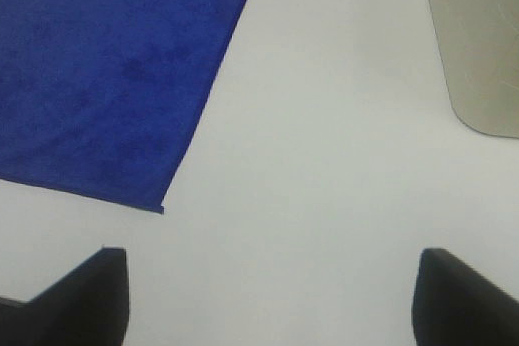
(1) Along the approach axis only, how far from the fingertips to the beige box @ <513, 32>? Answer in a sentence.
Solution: Along where the gripper points, the separation between its tips and the beige box @ <513, 32> is 0.223 meters.
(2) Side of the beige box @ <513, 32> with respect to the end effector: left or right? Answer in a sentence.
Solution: Horizontally, the beige box @ <513, 32> is offset from the gripper to the right.
